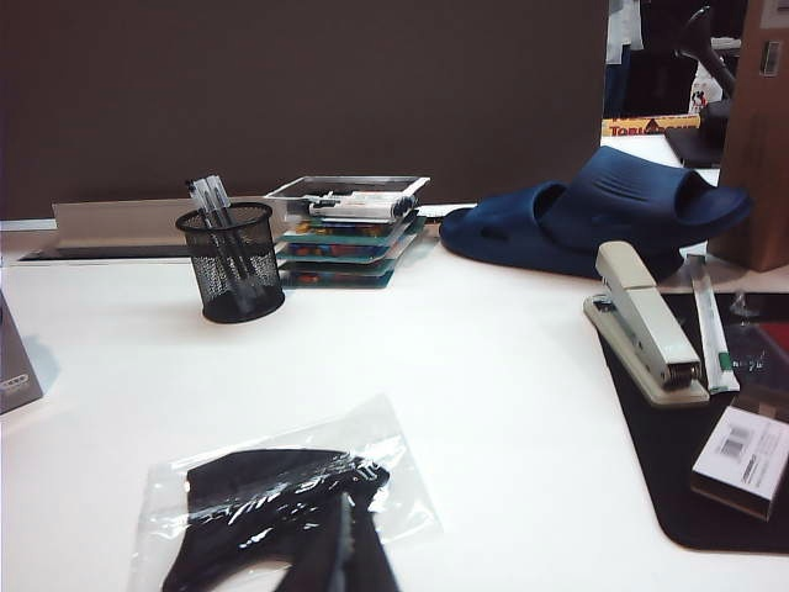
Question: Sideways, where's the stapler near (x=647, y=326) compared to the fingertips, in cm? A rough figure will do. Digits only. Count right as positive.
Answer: 17

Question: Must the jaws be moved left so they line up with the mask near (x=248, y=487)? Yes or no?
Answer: Yes.

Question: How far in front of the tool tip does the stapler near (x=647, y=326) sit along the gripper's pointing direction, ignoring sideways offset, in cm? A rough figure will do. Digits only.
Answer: 26

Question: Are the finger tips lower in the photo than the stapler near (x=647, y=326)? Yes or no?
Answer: Yes.

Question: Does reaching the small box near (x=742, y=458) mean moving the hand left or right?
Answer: right

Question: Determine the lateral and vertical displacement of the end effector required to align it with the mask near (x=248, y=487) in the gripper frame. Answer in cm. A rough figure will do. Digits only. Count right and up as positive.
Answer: [-9, -20]

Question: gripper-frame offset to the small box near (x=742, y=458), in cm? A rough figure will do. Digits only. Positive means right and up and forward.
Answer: [19, -15, 16]

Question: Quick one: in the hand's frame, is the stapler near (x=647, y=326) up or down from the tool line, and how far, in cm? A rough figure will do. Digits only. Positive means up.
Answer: -14

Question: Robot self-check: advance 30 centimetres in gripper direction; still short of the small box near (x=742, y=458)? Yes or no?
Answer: No.

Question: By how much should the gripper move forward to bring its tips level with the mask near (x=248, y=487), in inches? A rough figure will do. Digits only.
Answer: 7

